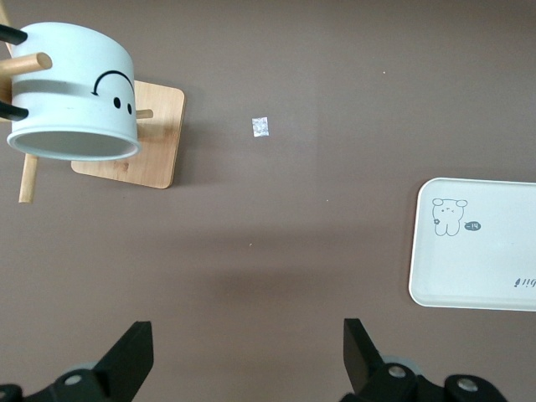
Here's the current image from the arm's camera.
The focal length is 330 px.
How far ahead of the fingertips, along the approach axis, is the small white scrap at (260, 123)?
Around 37.1 cm

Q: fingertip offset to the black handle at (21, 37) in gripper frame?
Left by 16.7 cm, up by 17.5 cm, forward by 8.0 cm

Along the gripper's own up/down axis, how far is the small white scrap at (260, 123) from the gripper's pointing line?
Up by 16.0 cm

